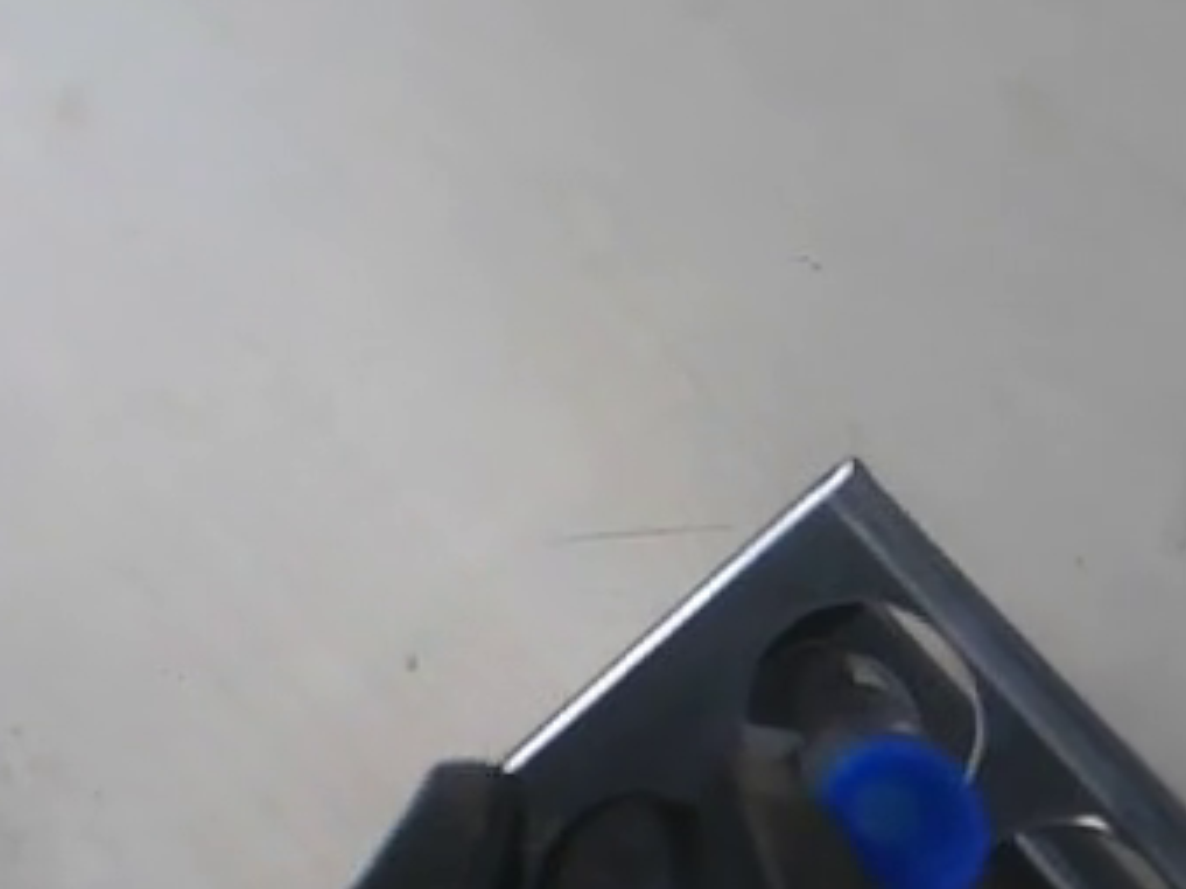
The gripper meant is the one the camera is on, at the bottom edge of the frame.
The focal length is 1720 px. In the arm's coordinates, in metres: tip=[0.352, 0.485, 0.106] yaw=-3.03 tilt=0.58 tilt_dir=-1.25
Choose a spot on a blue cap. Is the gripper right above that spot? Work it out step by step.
Blue cap: at (900, 796)
Spot straight below the gripper: (650, 869)
Gap right in the image ≈ 0.020 m
Gap up in the image ≈ 0.007 m
Image right, in the arm's axes = (cos(yaw), sin(yaw)) = (cos(-3.03), sin(-3.03)) = (-0.994, -0.111)
Image up, in the arm's axes = (-sin(yaw), cos(yaw)) = (0.111, -0.994)
Move = gap right × image right + gap up × image up = 0.020 × (-0.994, -0.111) + 0.007 × (0.111, -0.994) = (-0.019, -0.009) m
Goal = tip + move = (0.352, 0.485) + (-0.019, -0.009) = (0.333, 0.476) m
Length of the move = √((-0.019)² + (-0.009)²) = 0.021 m
Lined up (within 0.02 m)? 0.021 ≥ 0.02, so no
